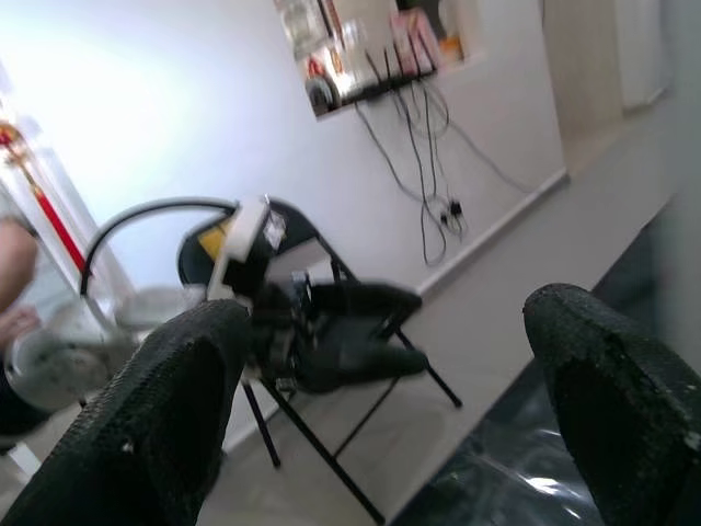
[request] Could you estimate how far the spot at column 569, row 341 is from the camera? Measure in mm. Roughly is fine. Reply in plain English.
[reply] Maybe 80 mm.
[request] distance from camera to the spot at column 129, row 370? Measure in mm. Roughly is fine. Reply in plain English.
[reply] I'd say 67 mm.
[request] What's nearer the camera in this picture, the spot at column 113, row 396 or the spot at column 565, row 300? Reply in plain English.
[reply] The spot at column 113, row 396 is in front.
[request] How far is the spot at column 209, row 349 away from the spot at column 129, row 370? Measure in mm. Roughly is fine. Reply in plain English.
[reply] It's about 14 mm.
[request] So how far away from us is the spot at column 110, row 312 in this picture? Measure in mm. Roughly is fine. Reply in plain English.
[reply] That's 291 mm.
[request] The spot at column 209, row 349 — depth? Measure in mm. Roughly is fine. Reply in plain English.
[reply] Its depth is about 78 mm.
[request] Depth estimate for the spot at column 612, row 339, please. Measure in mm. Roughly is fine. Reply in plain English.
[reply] Around 71 mm.
